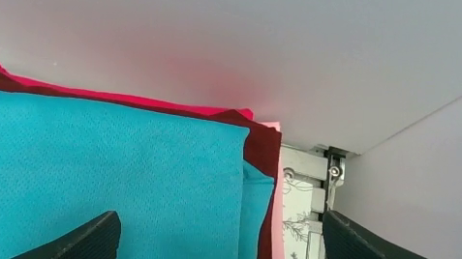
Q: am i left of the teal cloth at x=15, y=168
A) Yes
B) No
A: B
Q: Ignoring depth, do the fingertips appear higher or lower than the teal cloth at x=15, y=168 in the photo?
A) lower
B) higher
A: A
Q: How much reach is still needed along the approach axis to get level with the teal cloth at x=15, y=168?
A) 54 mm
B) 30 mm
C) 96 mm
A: B
